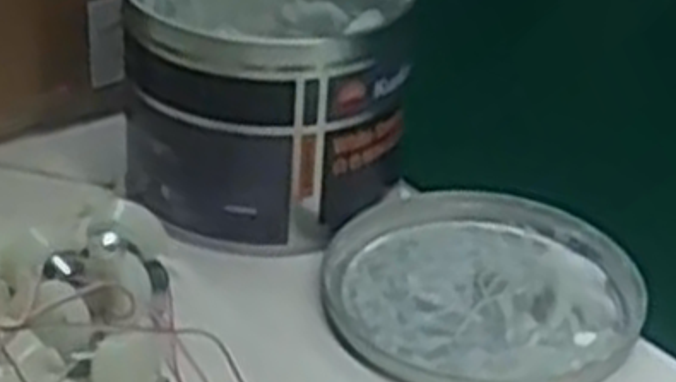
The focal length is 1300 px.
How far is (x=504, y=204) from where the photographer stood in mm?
598

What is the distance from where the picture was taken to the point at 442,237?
0.586m

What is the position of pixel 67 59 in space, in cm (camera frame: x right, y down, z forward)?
(-13.4, -6.5, 64.0)

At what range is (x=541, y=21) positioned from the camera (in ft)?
4.093

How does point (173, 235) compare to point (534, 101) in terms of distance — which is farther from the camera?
point (534, 101)

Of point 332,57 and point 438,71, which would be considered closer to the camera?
point 332,57

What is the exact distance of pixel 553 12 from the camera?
1.244m

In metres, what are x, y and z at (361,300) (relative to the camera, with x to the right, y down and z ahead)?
(0.010, 0.046, 0.541)

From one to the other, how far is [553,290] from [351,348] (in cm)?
9.3

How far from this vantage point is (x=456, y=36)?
48.38 inches

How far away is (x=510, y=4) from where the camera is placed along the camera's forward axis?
4.005 feet

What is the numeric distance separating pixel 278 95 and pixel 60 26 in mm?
150

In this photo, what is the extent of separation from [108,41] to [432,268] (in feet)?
0.665

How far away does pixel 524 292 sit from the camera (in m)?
0.554

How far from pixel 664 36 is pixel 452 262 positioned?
74.3cm

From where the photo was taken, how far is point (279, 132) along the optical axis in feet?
1.768

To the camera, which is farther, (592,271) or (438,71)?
(438,71)

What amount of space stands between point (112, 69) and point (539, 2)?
66.6cm

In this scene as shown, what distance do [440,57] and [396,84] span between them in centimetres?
68.4

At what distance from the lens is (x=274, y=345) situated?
51.0 cm

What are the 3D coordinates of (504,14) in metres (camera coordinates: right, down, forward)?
(0.156, -0.165, 1.227)
